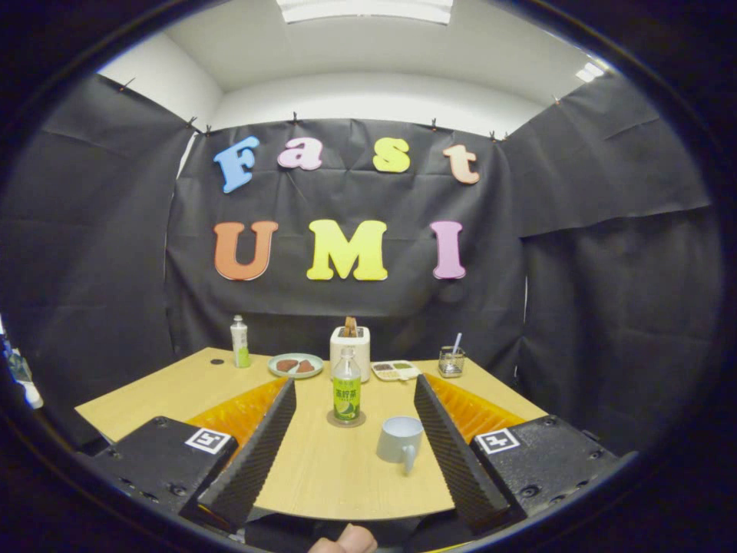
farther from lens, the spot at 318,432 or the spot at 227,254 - The spot at 227,254
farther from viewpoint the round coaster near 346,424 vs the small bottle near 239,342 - The small bottle
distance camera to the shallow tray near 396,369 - 31.6 inches
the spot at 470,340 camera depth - 42.5 inches
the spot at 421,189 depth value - 44.3 inches
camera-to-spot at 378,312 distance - 41.4 inches
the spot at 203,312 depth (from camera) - 37.5 inches
